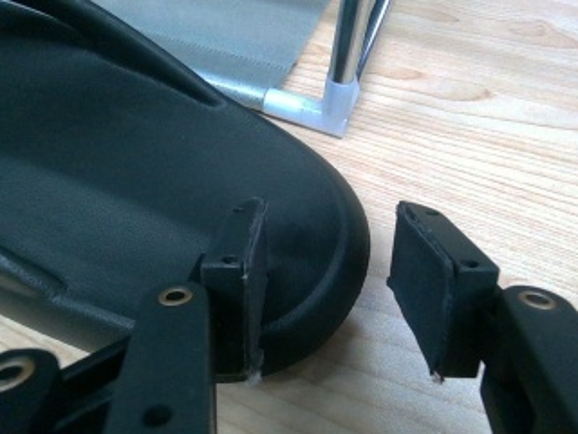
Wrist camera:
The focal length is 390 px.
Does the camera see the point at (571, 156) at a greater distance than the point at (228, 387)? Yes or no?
Yes.
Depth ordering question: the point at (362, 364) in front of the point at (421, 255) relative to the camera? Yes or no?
No.
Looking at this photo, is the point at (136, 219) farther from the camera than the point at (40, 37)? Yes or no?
No.
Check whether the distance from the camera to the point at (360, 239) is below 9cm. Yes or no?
No.
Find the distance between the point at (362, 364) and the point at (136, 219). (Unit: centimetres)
8.2cm.
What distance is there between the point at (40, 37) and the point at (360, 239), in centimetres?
16.8cm.
